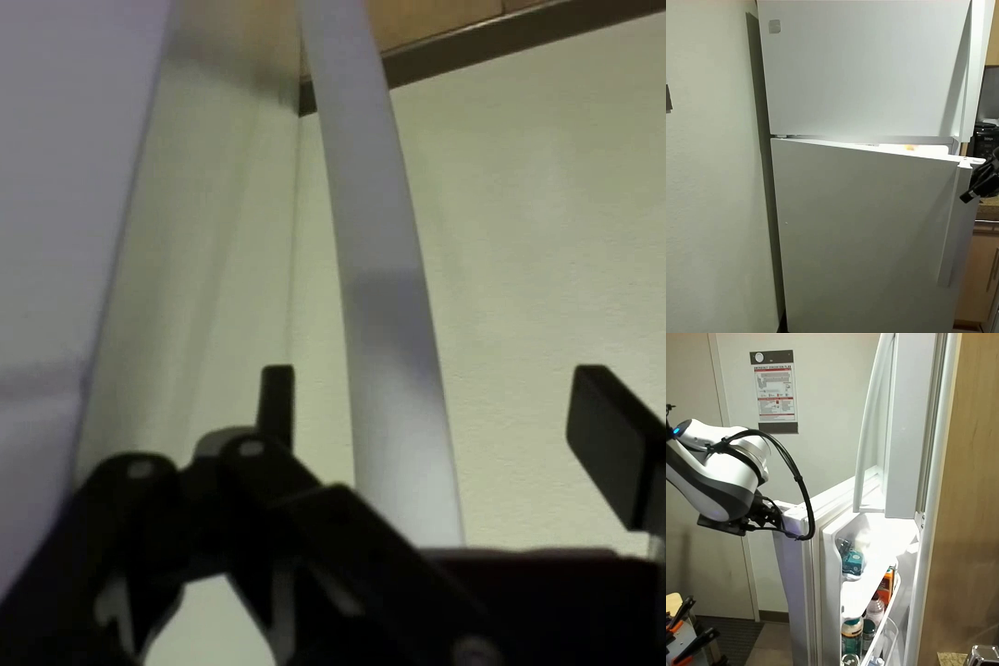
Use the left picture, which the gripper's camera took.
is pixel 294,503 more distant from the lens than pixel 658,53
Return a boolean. False
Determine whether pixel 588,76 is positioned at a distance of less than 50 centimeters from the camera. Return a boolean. False
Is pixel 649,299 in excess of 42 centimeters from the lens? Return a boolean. True
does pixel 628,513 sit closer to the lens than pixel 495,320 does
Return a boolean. True
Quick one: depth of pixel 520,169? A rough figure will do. 102 centimeters
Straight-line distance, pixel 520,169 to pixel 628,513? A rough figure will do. 95 centimeters
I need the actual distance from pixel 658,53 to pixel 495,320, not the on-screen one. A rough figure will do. 53 centimeters
